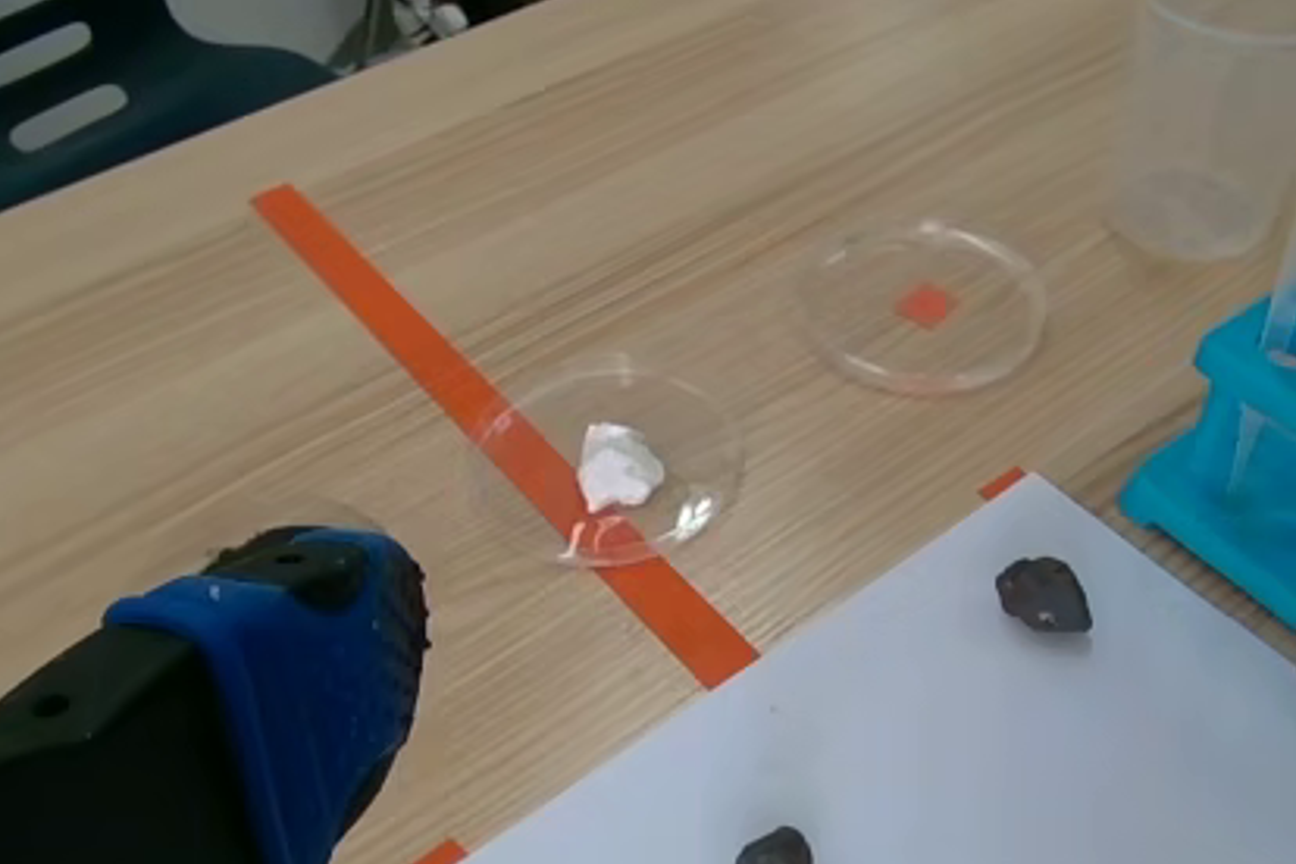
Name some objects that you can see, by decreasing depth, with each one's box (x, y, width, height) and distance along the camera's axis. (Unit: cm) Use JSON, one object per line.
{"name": "clear petri dish", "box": [798, 219, 248, 175], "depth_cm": 46.5}
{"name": "clear petri dish", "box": [470, 357, 275, 210], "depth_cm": 41.9}
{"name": "white powder chunk", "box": [576, 423, 91, 90], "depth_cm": 39.7}
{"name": "dark gray rock", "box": [995, 557, 98, 78], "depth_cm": 35.8}

